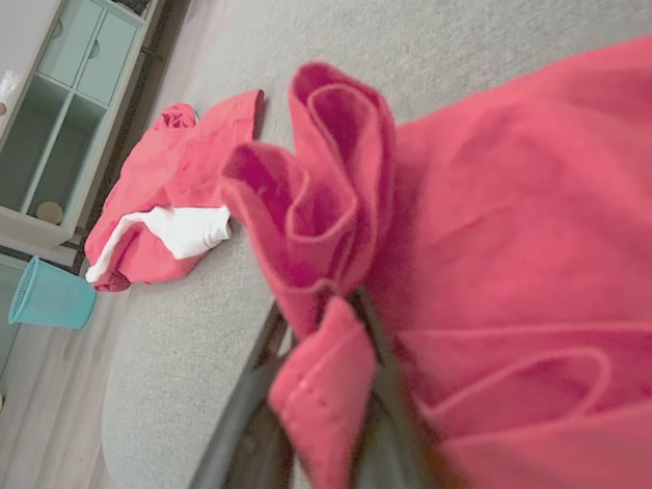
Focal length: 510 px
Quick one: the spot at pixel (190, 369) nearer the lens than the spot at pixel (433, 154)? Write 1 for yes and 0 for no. 0
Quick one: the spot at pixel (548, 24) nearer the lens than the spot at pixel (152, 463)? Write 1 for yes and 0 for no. 1
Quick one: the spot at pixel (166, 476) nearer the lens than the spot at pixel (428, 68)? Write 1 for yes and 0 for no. 0
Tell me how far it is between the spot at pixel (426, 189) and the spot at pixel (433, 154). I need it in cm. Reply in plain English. Straight line: 1.1 cm.
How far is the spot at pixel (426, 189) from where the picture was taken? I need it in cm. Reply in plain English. 14.1 cm from the camera.
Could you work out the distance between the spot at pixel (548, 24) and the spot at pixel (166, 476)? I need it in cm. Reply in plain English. Roughly 28.2 cm in a straight line.
